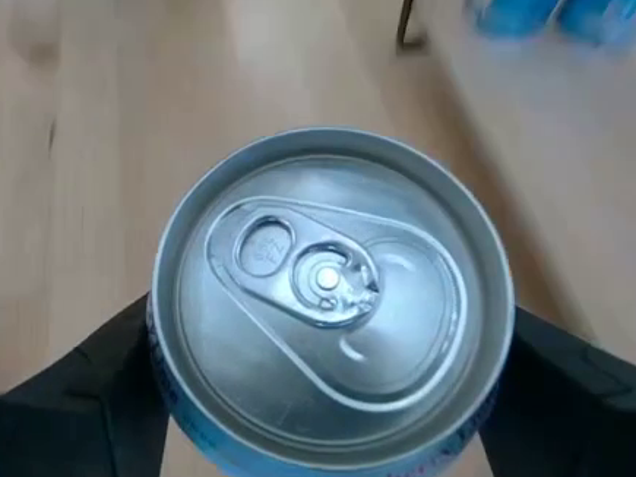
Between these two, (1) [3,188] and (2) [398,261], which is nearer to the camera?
(2) [398,261]

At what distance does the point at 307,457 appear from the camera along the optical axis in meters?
0.067

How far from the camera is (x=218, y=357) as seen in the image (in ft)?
0.240

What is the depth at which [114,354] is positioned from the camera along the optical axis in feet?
0.237

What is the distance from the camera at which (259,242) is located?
0.264 feet

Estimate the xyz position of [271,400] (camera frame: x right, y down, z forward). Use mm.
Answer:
(-7, 24, 71)

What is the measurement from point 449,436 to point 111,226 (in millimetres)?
270

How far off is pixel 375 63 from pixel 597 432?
0.339 meters

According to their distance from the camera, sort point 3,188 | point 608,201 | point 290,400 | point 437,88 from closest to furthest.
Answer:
point 290,400 < point 608,201 < point 3,188 < point 437,88

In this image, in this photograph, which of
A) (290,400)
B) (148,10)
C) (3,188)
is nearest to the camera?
(290,400)

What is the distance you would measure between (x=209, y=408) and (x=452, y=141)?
30.1 centimetres

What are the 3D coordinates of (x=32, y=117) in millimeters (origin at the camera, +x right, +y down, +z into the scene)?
(-213, -90, 331)

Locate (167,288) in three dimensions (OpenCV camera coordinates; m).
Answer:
(-0.025, 0.008, 0.077)

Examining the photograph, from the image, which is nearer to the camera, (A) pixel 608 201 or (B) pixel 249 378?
(B) pixel 249 378

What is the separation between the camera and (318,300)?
0.076 m

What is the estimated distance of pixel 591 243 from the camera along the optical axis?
0.824 ft

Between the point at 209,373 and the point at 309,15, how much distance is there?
38.1 centimetres

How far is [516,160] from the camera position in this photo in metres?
0.274

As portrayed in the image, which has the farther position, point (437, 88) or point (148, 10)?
point (148, 10)

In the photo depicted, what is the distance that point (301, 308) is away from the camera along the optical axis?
0.075 meters

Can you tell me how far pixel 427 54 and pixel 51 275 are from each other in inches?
12.28

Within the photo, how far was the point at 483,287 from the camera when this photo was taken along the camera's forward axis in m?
0.081

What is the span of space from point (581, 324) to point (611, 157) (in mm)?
103
